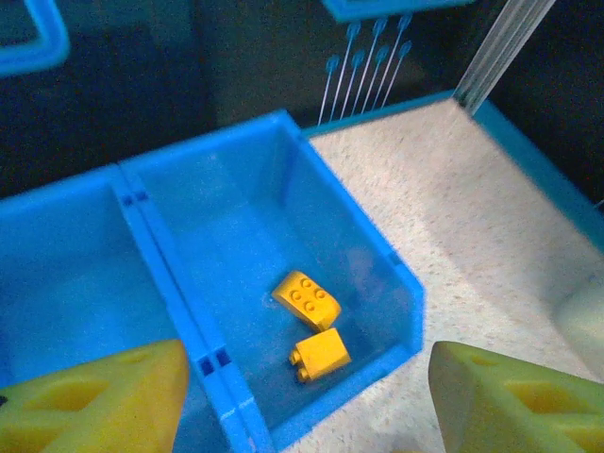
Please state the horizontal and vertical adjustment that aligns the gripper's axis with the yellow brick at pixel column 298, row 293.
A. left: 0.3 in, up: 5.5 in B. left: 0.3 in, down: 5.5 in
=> B.
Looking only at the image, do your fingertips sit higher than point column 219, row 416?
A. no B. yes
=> B.
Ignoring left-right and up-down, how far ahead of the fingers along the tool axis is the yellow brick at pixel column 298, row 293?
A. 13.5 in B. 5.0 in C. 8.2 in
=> C.
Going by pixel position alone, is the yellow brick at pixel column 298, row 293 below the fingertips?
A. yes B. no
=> B.
